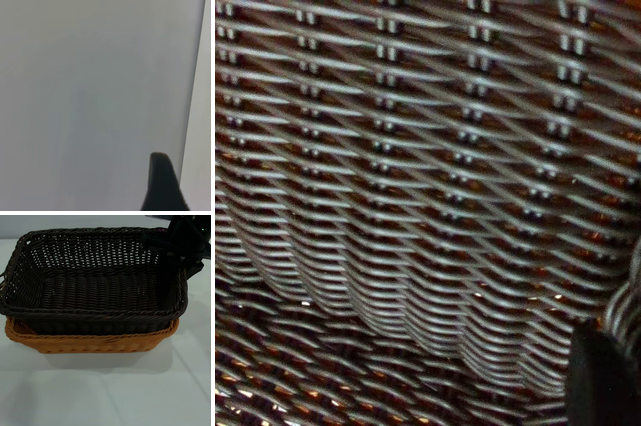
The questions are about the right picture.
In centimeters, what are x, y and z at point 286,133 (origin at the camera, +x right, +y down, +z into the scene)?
(-4.9, -2.7, 18.7)

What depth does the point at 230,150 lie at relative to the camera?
196 millimetres

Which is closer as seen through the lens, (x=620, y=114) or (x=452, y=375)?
(x=620, y=114)

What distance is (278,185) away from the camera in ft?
0.652

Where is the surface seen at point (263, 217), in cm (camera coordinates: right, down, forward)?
(-6.3, 0.2, 20.9)

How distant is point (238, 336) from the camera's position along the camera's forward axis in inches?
9.25

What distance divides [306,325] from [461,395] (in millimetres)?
73

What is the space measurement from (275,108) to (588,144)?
103 mm

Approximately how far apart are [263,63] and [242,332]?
0.119m

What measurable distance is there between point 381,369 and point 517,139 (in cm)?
11.6

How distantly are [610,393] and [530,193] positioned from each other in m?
0.086

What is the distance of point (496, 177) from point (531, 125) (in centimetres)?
2.0

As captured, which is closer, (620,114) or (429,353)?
(620,114)

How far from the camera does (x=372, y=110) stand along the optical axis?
17.3cm

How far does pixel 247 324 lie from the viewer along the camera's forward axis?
0.776ft

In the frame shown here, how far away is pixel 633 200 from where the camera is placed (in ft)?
0.533

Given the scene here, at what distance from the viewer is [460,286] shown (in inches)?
7.74

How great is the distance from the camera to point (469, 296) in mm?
197

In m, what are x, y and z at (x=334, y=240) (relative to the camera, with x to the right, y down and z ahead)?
(-0.036, 0.010, 0.206)

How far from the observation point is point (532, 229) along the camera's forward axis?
178 mm
